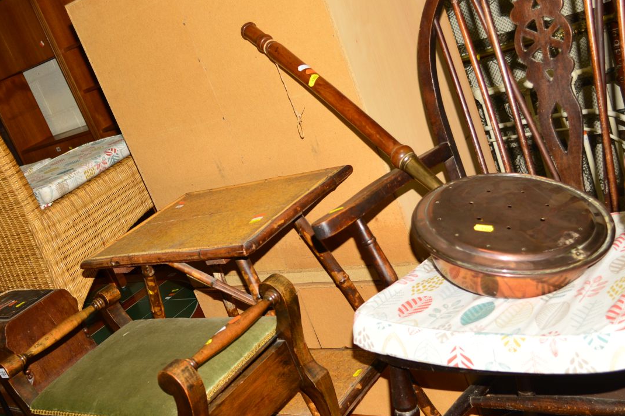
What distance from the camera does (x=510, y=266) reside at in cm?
105

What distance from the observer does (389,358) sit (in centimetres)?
113

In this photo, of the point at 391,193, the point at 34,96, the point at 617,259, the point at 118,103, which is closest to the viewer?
the point at 617,259

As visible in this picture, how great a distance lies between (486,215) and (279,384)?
55 cm

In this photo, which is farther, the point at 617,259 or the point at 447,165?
the point at 447,165

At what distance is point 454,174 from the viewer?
1.43m

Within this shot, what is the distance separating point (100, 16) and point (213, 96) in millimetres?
426

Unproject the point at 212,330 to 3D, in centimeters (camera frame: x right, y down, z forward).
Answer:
(-21, 26, 139)

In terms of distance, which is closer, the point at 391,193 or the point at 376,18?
the point at 391,193

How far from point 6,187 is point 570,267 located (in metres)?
1.68

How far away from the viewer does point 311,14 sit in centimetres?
154

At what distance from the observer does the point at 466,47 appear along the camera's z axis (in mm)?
1387

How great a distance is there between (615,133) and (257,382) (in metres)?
1.34

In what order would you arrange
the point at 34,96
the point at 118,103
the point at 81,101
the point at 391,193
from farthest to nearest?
the point at 34,96 > the point at 81,101 > the point at 118,103 > the point at 391,193

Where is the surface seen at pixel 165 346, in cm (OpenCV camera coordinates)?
(-31, 29, 137)

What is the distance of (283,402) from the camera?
1382mm

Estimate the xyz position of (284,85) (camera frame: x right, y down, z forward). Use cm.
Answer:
(-7, -30, 165)

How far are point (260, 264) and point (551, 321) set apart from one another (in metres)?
1.14

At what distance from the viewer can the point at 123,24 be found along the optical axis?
6.05 feet

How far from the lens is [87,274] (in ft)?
7.29

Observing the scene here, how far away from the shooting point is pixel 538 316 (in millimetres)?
1014

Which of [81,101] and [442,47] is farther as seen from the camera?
[81,101]

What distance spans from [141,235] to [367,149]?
1.94 ft
